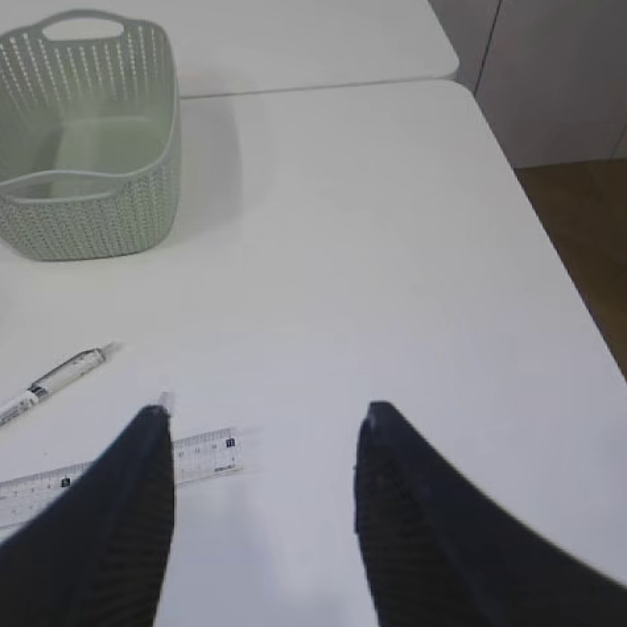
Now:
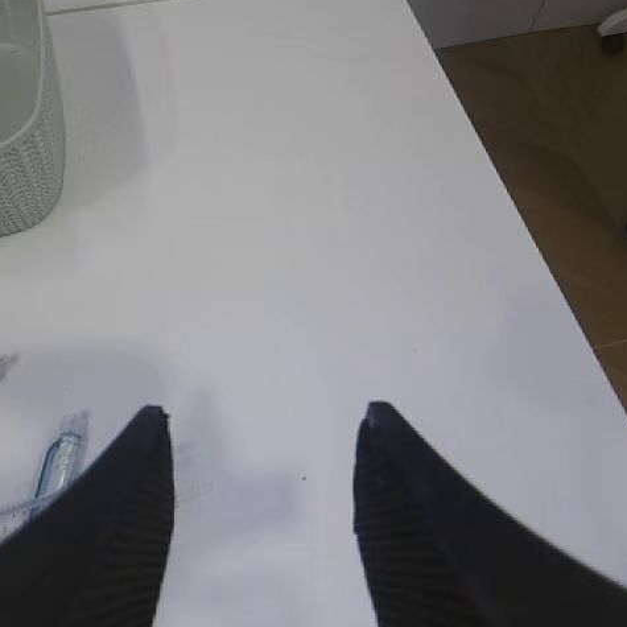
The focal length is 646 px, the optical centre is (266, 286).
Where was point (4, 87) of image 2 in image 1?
[136, 148]
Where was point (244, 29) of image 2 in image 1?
[333, 116]
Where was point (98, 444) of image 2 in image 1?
[180, 419]
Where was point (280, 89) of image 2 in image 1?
[359, 161]
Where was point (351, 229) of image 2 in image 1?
[412, 272]
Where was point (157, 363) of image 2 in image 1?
[235, 362]
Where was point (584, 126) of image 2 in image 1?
out of view
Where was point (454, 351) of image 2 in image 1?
[497, 379]
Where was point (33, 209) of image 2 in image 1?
[150, 233]
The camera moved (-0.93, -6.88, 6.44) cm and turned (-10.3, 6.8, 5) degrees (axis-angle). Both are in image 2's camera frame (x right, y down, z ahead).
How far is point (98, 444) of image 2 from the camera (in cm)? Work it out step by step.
Match in image 1: (180, 419)
Lens distortion: small
Without the rotation = (180, 419) rotated by (10.3, -6.8, -5) degrees = (110, 313)
Disparity in y = 313 - 444 = -131 px
Pixels from centre = 313 - 286 = 27 px
Depth = (focal length × move down - pixels from centre × move ahead) / disparity = (646 × (-6.88) - 27 × 6.44) / (-131) = (-4444.48 - 173.88) / (-131) = -4618.36 / (-131) = 35.3 cm
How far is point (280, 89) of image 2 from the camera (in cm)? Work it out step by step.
Match in image 1: (359, 161)
Lens distortion: small
Without the rotation = (359, 161) rotated by (10.3, -6.8, -5) degrees = (268, 32)
Disparity in y = 32 - 89 = -57 px
Pixels from centre = 32 - 286 = -254 px
Depth = (focal length × move down - pixels from centre × move ahead) / disparity = (646 × (-6.88) - (-254) × 6.44) / (-57) = (-4444.48 - (-1635.76)) / (-57) = -2808.72 / (-57) = 49.3 cm
